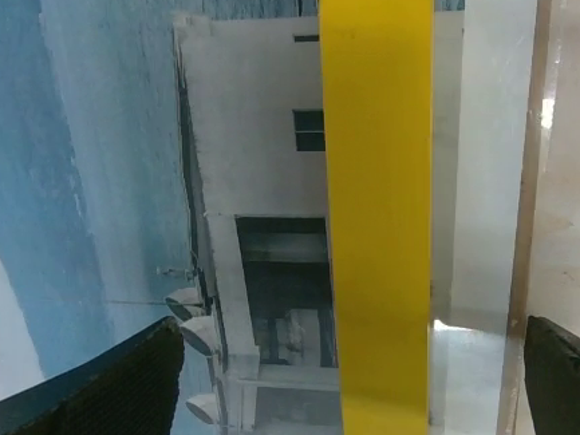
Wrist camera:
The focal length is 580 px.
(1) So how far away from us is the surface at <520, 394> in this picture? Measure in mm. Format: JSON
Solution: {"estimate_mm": 151}
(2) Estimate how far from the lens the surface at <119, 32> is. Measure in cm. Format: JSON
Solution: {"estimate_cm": 14.0}
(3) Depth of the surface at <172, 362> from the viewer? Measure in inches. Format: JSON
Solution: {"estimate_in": 5.4}
